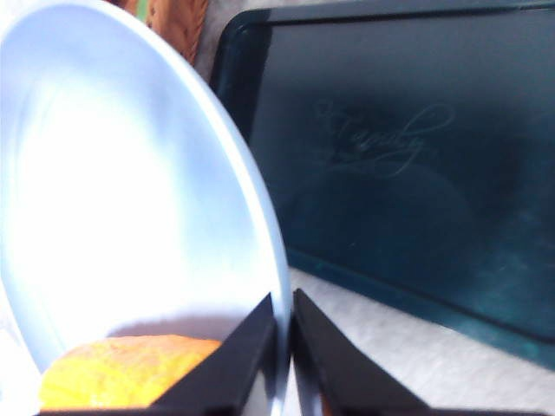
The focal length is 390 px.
The camera's distance to the point at column 14, row 253 comes out to 200 mm.
From the look of it, the point at column 240, row 238 is 127 mm from the camera.
Looking through the camera, the point at column 353, row 386 is about 70 mm away.
The distance between the lens and the point at column 238, row 30 is 286 mm.
